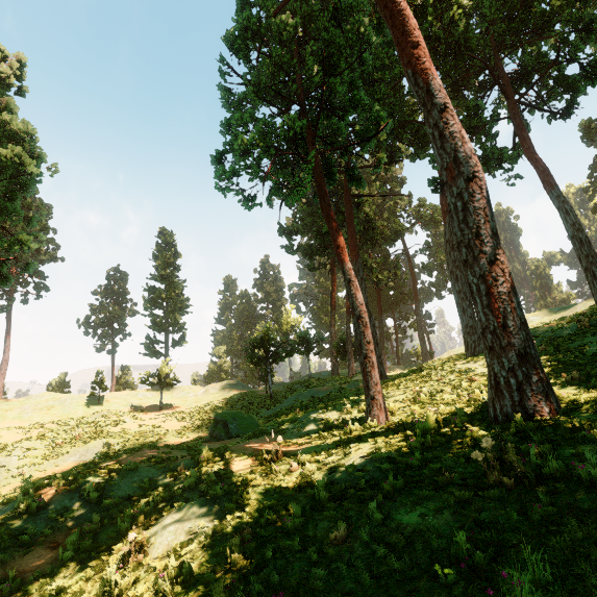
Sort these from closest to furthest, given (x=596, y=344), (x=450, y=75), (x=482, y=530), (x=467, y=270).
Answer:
(x=482, y=530) < (x=467, y=270) < (x=596, y=344) < (x=450, y=75)

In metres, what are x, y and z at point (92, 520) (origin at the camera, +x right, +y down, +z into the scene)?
(-5.85, 6.28, 9.29)

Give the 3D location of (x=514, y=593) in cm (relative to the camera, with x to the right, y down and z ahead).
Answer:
(201, 276, 317)

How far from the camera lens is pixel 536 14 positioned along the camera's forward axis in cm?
2180

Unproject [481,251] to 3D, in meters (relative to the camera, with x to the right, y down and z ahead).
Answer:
(4.97, -1.27, 9.19)

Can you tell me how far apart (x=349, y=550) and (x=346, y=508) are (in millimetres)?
1200

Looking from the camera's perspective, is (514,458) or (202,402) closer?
(514,458)

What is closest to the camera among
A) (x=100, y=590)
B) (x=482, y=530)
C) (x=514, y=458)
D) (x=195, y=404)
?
(x=482, y=530)

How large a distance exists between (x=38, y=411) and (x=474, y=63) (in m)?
49.5

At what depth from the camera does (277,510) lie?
7.64 metres

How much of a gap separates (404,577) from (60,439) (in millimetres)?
27352

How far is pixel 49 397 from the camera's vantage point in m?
37.5

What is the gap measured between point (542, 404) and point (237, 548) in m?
7.32

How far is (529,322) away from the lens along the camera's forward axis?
115 ft

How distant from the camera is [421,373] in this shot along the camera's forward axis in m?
16.5

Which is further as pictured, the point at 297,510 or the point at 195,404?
the point at 195,404

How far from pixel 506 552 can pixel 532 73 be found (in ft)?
85.7

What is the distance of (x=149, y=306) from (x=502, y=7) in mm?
48499

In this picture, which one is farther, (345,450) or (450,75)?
(450,75)

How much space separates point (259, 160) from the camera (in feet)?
57.0

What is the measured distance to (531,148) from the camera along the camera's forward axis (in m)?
19.5

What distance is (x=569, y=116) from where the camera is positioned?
22915 mm

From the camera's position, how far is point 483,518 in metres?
5.05
